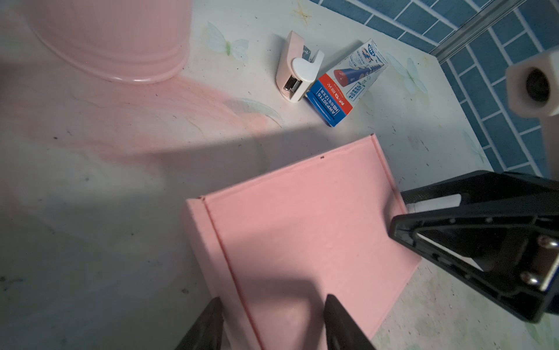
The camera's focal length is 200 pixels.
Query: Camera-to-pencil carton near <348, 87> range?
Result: 23.4 cm
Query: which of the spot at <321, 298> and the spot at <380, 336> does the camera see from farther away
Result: The spot at <380, 336>
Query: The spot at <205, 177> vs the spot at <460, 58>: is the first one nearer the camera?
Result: Yes
